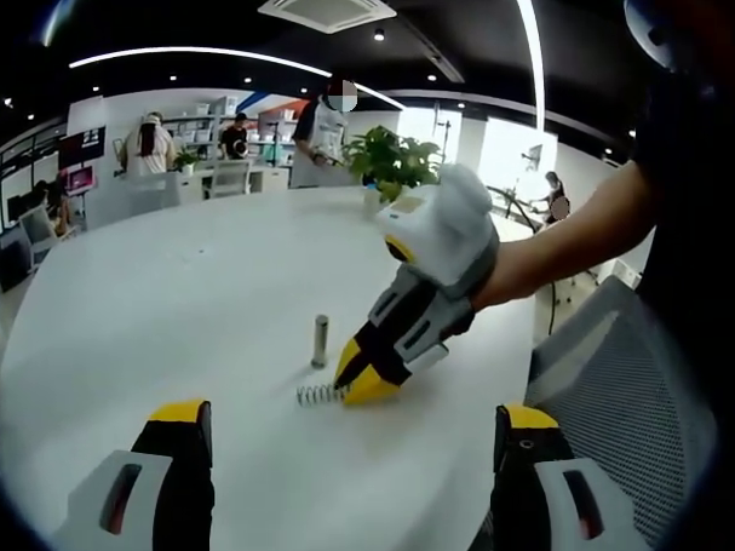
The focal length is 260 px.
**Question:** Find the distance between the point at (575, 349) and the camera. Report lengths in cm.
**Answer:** It's about 23.7 centimetres away.

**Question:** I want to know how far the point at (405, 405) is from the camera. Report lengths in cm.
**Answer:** Its depth is about 21.2 centimetres.

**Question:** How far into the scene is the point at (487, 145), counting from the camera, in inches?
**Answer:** Its depth is about 166.5 inches.

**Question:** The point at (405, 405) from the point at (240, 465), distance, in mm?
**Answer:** The distance is about 152 millimetres.

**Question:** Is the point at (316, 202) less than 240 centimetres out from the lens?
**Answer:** Yes

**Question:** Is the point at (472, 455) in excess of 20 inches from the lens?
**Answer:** No

